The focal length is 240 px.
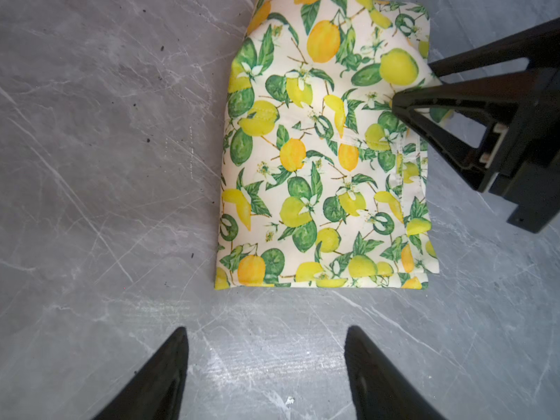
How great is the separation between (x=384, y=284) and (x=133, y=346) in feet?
0.66

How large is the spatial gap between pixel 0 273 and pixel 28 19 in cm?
17.8

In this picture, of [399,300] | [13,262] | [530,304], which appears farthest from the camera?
[530,304]

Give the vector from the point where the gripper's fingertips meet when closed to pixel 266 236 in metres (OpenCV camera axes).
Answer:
(-0.006, -0.031, 0.075)

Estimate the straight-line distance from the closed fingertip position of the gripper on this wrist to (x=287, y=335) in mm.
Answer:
116

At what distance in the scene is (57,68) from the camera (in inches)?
6.72

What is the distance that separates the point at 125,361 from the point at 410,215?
0.25 m

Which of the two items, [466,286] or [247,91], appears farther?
[466,286]

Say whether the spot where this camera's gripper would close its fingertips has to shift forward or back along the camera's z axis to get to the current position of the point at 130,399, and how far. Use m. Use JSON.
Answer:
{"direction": "back", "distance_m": 0.038}

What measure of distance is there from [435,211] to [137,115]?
0.928 ft

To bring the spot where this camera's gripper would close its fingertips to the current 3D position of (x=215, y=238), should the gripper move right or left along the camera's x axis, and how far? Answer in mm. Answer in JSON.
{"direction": "left", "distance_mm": 50}

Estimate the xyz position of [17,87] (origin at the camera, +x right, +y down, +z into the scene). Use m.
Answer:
(-0.195, -0.085, 0.164)

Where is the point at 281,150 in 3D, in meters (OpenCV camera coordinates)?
(0.001, -0.042, 0.174)

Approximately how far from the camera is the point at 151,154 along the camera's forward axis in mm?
183

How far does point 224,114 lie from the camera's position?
198 mm

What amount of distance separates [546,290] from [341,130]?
28.5 cm

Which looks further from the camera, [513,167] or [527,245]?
[527,245]

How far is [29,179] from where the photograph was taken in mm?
164

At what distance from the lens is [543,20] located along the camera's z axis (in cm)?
28.6

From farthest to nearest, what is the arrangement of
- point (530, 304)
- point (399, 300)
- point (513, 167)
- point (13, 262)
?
point (530, 304), point (399, 300), point (13, 262), point (513, 167)

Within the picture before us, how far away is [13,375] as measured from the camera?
15.7 centimetres

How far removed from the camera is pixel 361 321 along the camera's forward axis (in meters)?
0.22

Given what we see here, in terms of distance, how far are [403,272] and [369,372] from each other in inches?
5.43

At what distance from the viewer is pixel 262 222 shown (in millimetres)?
171

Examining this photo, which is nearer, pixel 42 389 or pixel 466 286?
pixel 42 389

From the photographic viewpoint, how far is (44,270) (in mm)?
163

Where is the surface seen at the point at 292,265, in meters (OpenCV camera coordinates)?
(0.008, 0.038, 0.172)
